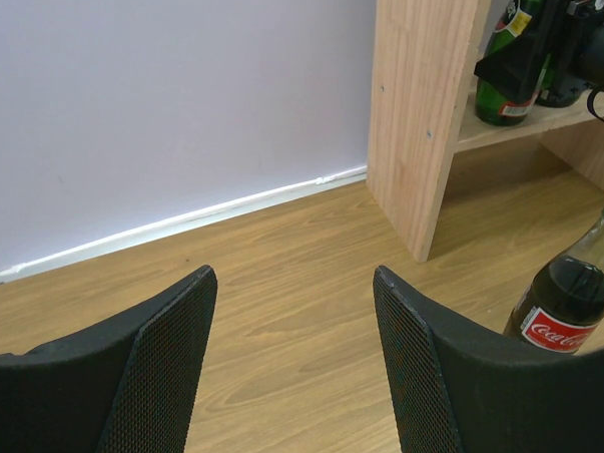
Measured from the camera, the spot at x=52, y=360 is 6 cm away.
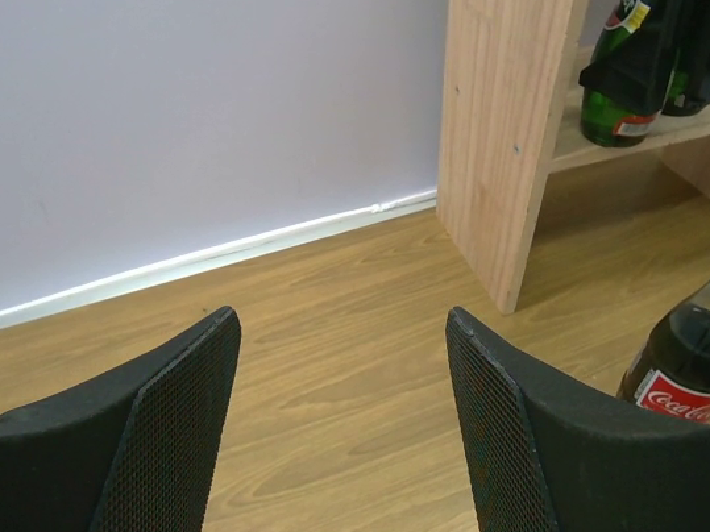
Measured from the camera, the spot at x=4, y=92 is 51 cm away.
